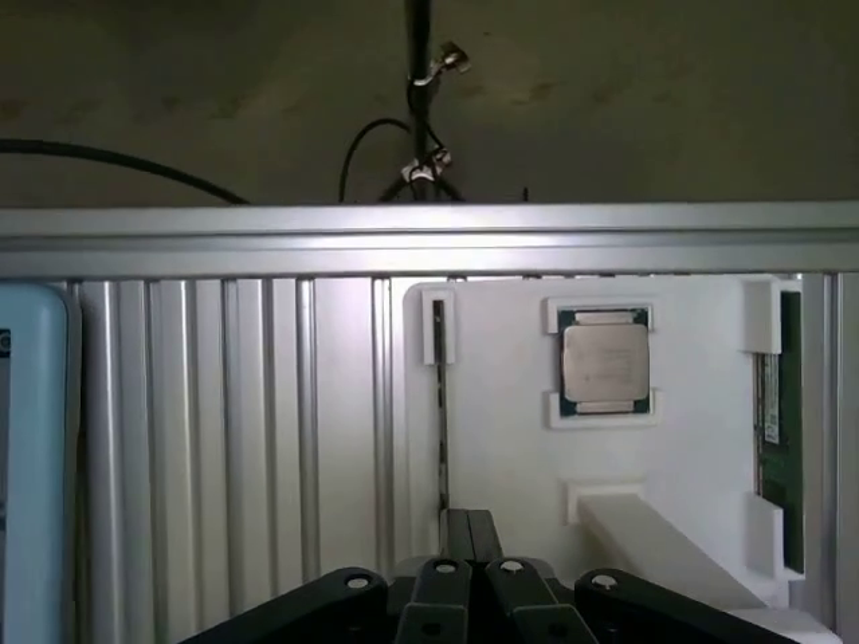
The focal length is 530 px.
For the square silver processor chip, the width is 0.042 metres.
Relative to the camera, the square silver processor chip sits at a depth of 0.258 metres.
